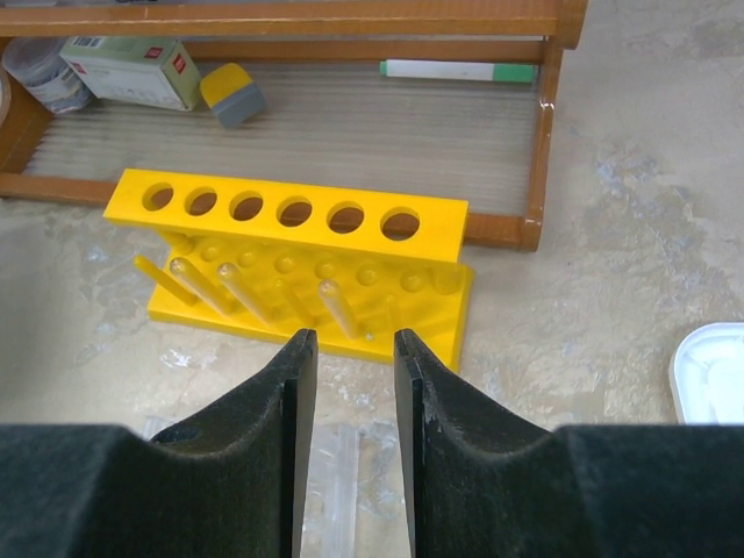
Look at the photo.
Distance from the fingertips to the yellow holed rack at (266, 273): 0.232 metres.
